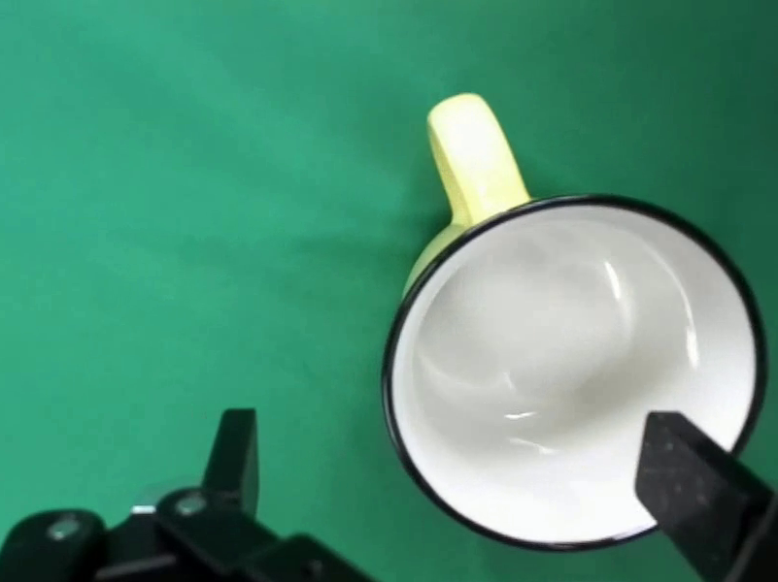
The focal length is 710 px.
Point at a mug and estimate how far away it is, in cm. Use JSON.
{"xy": [576, 321], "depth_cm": 24.0}
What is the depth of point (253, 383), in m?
0.273
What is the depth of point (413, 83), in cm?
24.0
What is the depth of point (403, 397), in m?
0.188
